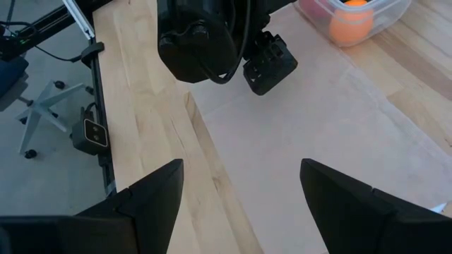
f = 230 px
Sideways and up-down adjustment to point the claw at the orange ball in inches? 6.3 to the right, 3.1 up
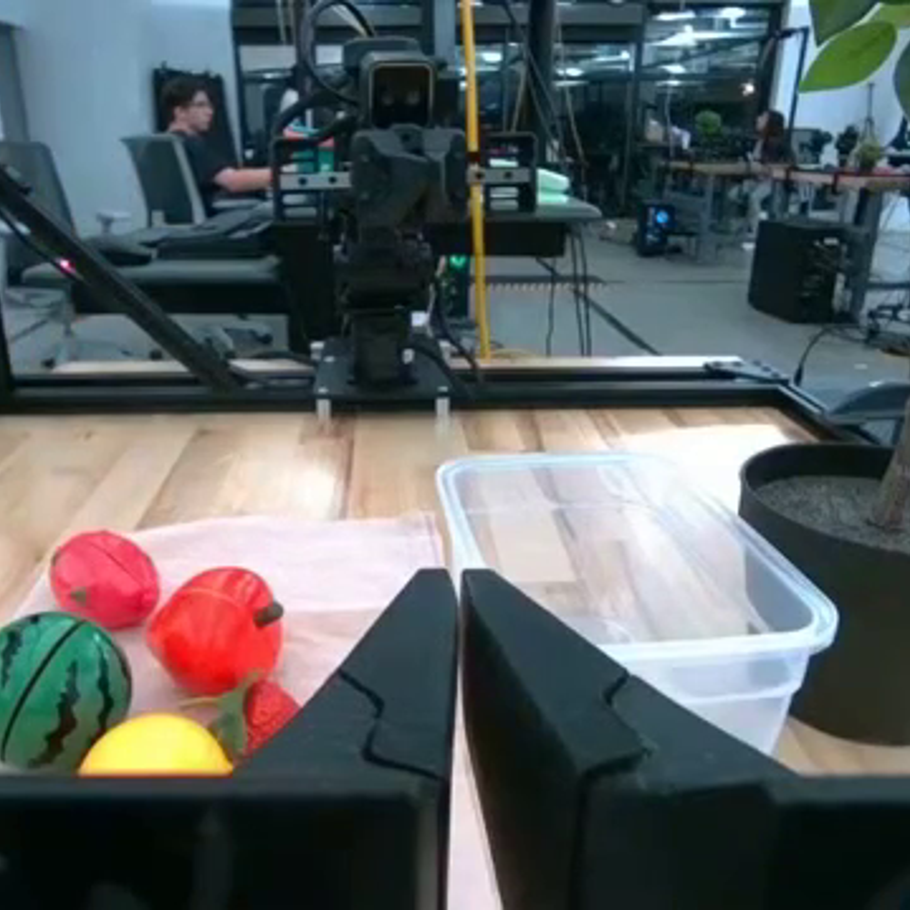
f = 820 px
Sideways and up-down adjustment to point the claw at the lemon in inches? 3.5 to the left, 5.4 down
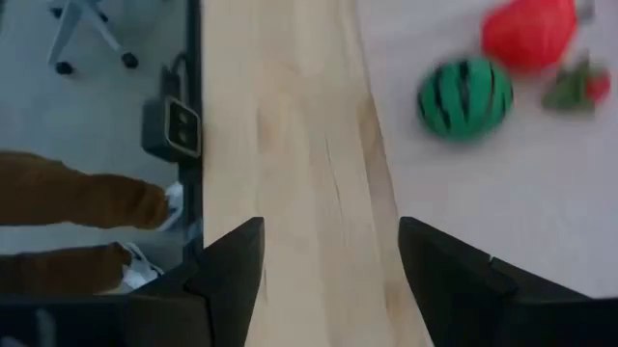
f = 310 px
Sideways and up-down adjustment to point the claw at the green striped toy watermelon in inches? 3.6 to the right, 1.5 up
